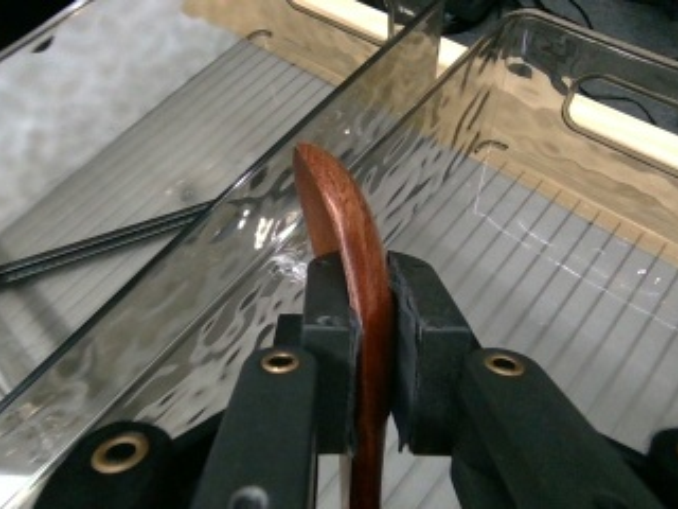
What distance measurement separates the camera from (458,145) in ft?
0.752

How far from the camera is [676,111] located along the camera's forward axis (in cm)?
18.3

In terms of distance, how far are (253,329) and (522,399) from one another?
139 millimetres

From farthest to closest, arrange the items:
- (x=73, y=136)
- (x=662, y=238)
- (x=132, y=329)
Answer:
(x=73, y=136) > (x=662, y=238) > (x=132, y=329)

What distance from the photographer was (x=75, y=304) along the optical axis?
230 mm

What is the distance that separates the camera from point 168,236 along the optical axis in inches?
9.57

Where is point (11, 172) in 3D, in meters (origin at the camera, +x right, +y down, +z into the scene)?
(-0.182, -0.045, 0.247)

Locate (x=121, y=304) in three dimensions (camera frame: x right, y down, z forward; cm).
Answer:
(-6.9, 1.6, 14.3)

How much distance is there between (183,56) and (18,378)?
212mm

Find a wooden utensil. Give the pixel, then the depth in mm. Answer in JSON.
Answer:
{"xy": [352, 240], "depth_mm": 88}

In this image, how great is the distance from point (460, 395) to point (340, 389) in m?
0.019

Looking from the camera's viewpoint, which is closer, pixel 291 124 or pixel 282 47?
pixel 291 124

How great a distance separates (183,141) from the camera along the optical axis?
27.6 cm

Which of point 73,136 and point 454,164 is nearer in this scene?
point 454,164

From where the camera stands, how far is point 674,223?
0.680 ft

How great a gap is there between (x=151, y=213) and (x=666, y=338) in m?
0.253

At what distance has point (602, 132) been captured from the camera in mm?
208

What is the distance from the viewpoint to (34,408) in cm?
13.7
